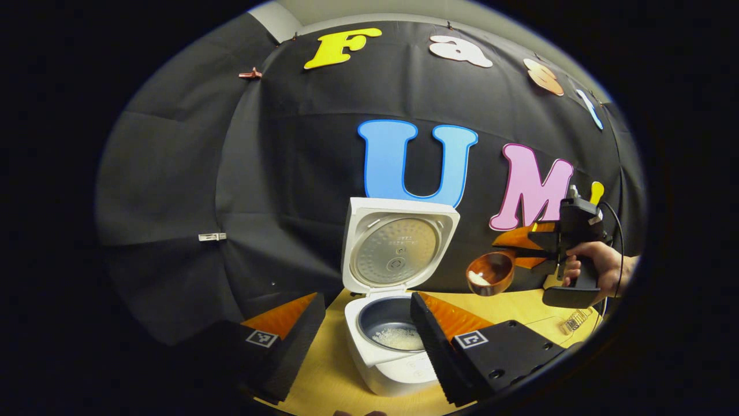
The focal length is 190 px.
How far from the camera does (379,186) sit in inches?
20.23

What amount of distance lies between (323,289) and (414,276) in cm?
42.9

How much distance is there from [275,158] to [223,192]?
219 mm

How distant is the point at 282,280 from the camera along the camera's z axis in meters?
0.63

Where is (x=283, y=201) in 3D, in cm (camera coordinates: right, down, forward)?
(-29.5, -4.3, 58.7)

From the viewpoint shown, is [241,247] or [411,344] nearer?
[411,344]

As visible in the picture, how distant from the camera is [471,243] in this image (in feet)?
1.72

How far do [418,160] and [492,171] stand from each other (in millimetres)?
228

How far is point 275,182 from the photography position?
567 mm

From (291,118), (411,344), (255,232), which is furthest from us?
(255,232)

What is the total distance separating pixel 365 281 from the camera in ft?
1.25

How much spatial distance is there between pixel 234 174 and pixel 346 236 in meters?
0.47

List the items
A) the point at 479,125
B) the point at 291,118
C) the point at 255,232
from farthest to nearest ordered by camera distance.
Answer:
1. the point at 255,232
2. the point at 291,118
3. the point at 479,125

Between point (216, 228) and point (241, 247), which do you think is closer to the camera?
point (216, 228)

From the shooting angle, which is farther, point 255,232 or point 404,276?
point 255,232

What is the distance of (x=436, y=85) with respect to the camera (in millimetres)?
395

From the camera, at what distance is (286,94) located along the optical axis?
46.6cm

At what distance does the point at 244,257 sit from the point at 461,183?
2.456 feet

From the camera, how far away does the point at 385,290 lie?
413 mm

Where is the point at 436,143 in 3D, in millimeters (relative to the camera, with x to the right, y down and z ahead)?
(183, -213, 451)

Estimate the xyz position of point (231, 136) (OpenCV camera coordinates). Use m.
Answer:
(-0.455, -0.283, 0.436)

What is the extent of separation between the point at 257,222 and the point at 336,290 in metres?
0.43

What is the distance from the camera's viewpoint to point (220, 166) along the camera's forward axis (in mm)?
429
